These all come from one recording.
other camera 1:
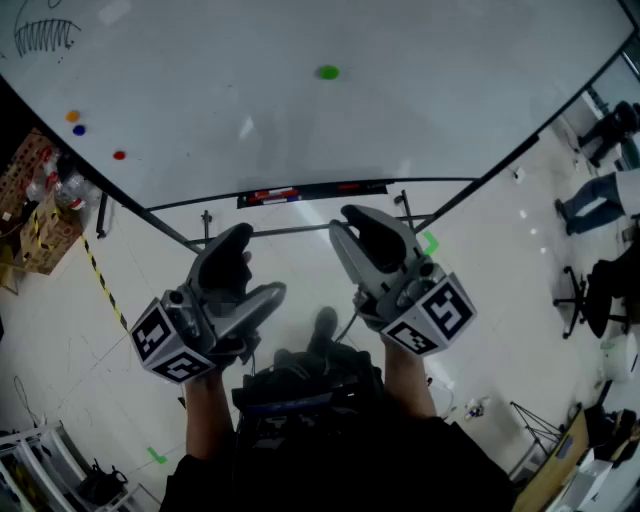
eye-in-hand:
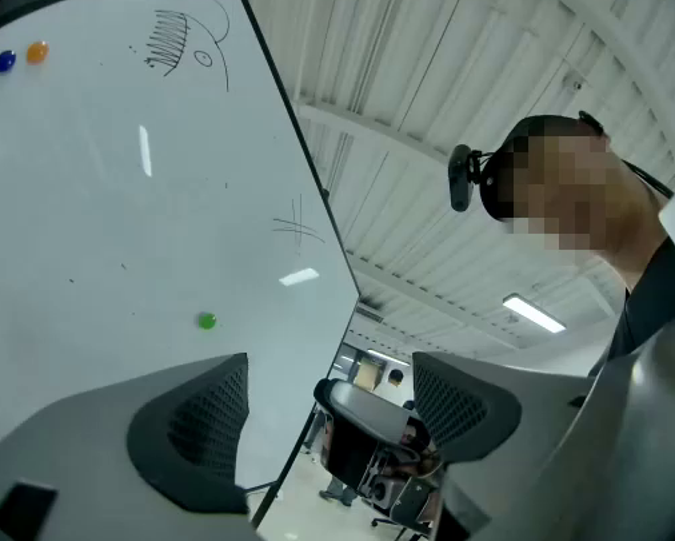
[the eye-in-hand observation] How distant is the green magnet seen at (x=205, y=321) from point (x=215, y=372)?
Roughly 32.5 cm

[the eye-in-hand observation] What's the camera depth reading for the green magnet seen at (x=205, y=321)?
Roughly 32.1 cm

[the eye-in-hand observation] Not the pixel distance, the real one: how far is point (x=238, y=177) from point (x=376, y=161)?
Roughly 159.7 cm

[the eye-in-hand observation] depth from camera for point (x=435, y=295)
Roughly 289.5 cm

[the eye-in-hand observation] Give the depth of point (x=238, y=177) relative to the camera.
Roughly 33.4 cm

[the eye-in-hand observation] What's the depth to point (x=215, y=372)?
Roughly 6.3 cm

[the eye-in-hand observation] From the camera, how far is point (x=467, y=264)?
Roughly 214.4 cm

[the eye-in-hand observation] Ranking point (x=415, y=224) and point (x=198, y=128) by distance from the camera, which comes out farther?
Point (x=415, y=224)

